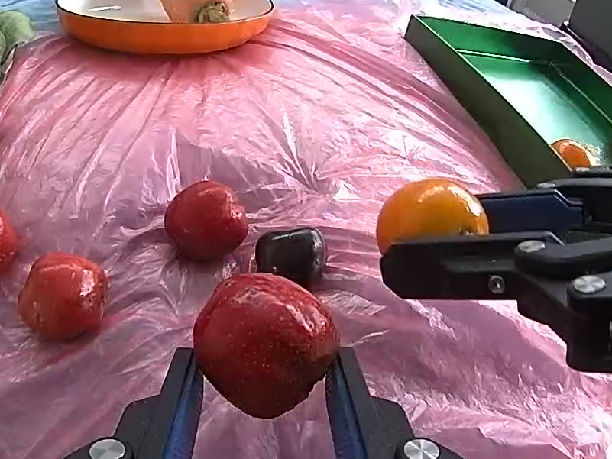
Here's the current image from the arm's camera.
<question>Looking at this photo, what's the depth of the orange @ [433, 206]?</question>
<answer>approx. 5.4 inches</answer>
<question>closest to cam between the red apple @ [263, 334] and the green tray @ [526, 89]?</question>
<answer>the red apple</answer>
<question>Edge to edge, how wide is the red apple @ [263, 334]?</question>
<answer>approx. 1.3 inches</answer>
